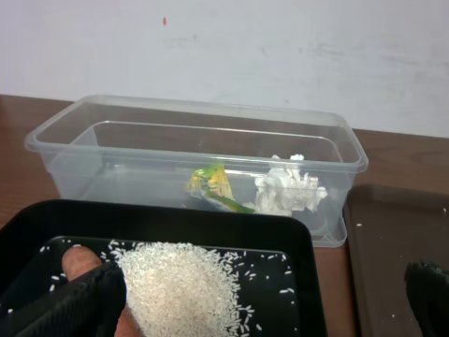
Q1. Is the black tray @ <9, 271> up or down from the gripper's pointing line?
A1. down

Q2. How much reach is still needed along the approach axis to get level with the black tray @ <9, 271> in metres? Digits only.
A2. 0.124

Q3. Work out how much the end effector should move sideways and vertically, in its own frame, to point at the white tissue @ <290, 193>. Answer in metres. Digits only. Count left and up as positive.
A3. [-0.027, -0.082]

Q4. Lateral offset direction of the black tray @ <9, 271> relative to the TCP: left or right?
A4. left

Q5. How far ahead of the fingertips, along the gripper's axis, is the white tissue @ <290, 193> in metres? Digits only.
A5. 0.190

